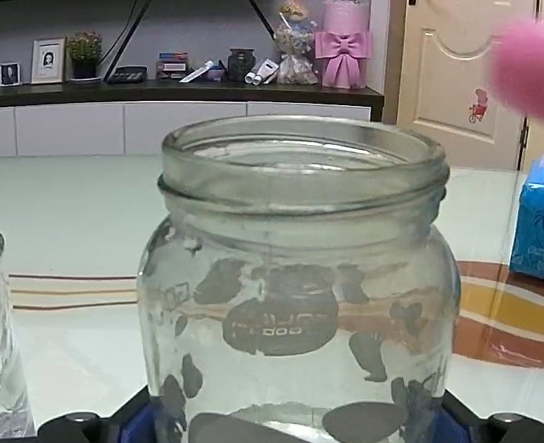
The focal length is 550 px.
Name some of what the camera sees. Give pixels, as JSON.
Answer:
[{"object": "clear BOLICHA jar", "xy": [298, 342]}]

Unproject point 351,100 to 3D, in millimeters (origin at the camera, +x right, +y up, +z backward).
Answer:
(258, 399, -1757)

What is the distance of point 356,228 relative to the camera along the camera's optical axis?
0.08m

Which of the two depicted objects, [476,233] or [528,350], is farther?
[476,233]

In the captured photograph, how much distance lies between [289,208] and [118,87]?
5.976 feet

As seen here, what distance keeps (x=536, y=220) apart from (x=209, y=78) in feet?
5.96

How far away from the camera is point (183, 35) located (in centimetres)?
203.8

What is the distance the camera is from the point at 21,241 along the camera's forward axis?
0.34m

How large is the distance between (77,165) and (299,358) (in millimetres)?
528

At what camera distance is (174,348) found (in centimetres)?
8.9

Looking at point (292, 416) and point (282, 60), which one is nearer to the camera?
point (292, 416)

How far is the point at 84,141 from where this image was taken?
1779mm

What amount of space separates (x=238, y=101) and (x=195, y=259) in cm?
171.6

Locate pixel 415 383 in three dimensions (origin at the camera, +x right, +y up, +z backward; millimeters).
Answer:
(24, -27, -88)

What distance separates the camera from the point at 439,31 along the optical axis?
2502mm

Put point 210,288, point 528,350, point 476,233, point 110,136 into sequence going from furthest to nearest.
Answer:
point 110,136, point 476,233, point 528,350, point 210,288

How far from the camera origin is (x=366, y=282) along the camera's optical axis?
8.0 cm

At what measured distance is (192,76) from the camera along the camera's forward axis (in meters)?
1.97
